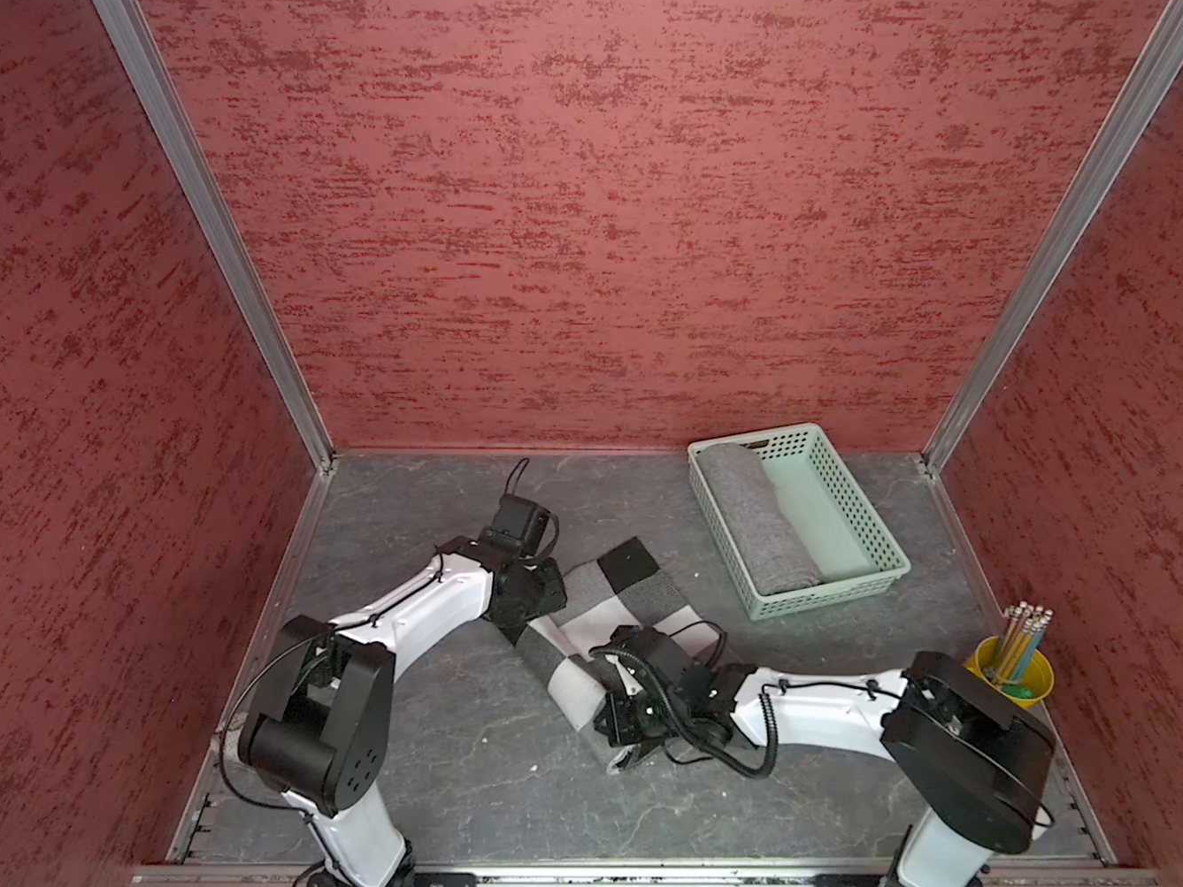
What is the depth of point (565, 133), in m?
0.814
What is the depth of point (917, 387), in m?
1.147
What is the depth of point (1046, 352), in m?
0.976
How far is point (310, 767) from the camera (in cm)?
47.3
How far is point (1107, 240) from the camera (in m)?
0.864
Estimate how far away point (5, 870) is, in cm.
60.6
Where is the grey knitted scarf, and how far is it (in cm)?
(740, 477), 108.8 cm
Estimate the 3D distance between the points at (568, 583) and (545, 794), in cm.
32.4
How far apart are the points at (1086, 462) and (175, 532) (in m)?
1.236
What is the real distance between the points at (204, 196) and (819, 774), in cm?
114.2
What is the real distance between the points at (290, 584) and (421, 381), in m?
0.412
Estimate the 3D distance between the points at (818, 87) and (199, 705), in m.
1.155
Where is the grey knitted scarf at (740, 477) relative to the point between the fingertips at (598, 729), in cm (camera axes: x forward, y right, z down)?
21.1, 23.9, -35.6
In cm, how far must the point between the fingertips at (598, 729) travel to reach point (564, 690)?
7.0
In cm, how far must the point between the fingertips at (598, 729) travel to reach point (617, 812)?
10.6
